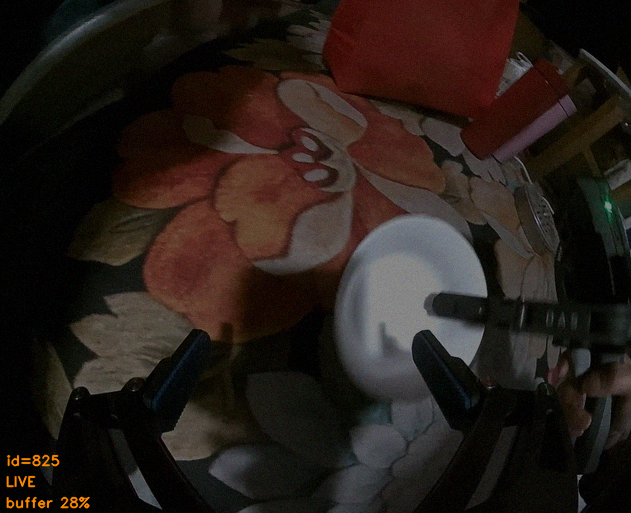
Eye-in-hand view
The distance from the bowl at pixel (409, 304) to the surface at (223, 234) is 15 centimetres.
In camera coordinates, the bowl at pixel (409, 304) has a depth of 18 centimetres.
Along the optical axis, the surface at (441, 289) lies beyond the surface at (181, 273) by 3 centimetres.
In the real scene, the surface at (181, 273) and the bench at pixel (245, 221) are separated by 6 centimetres, point to point.
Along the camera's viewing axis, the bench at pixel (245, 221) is 17 centimetres out.
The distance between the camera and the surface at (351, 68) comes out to 21 centimetres.
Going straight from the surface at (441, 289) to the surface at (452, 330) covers 4 centimetres.
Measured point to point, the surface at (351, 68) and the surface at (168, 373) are 31 centimetres apart.
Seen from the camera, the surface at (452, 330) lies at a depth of 17 centimetres.
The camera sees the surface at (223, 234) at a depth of 16 centimetres.
